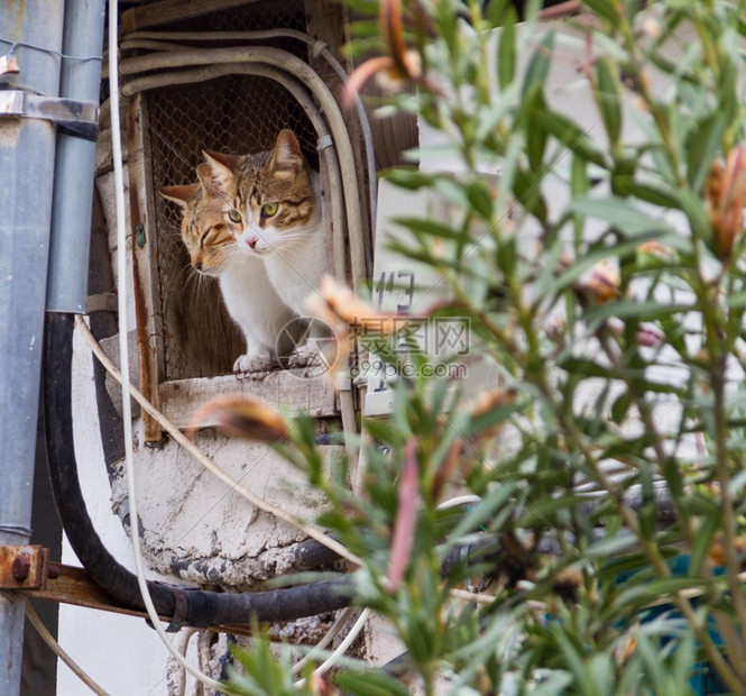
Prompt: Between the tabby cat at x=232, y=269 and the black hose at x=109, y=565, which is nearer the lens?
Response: black hose

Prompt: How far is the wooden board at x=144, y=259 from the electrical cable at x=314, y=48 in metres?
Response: 0.39

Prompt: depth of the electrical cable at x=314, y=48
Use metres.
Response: 2.12

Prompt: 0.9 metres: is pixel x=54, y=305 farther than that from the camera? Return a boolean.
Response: True

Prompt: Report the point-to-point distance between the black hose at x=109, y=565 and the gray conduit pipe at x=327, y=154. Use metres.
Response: 0.65

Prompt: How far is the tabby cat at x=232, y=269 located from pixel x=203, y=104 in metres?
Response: 0.25

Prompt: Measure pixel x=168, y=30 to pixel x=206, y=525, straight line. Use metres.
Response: 0.68

